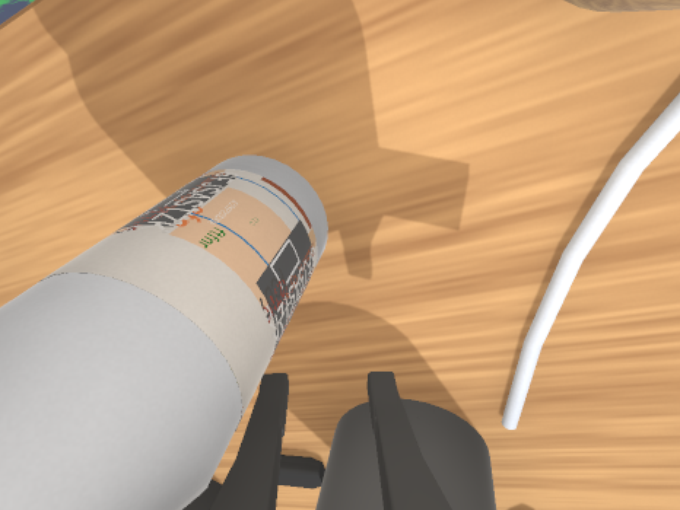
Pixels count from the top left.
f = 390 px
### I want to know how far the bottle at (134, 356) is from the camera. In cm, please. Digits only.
5.9

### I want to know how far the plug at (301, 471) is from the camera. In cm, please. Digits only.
20.4

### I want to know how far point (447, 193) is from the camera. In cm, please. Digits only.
12.3

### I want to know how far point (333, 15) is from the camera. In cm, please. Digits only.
10.4

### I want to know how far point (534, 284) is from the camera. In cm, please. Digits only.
13.3

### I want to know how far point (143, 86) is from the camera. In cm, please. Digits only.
12.6

